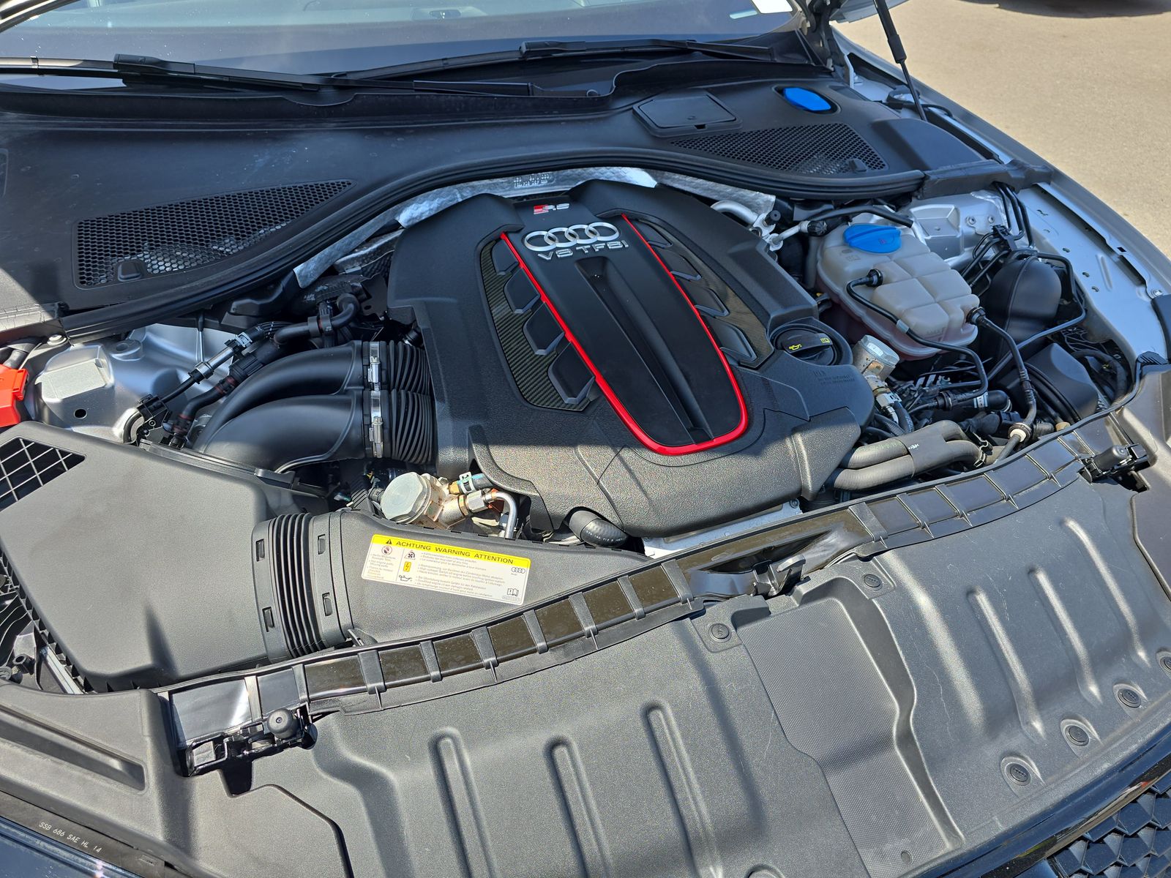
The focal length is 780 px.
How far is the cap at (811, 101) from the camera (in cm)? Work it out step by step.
Opposite edges: (781, 89), (833, 109)
Real size: about 9.6 cm
Apparent size = sqrt((833 - 781)^2 + (109 - 89)^2) = 56 px
Distance from the camera = focal length * real size / apparent size = 780 * 9.6 / 56 = 133.7 cm
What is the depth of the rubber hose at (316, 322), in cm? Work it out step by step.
Opposite edges: (280, 345), (358, 301)
Real size: about 11.6 cm
Apparent size = sqrt((358 - 280)^2 + (345 - 301)^2) = 90 px
Distance from the camera = focal length * real size / apparent size = 780 * 11.6 / 90 = 100.5 cm
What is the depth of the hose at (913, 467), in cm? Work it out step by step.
Opposite edges: (828, 483), (977, 447)
Real size: about 16.9 cm
Apparent size = sqrt((977 - 828)^2 + (483 - 447)^2) = 153 px
Distance from the camera = focal length * real size / apparent size = 780 * 16.9 / 153 = 86.2 cm
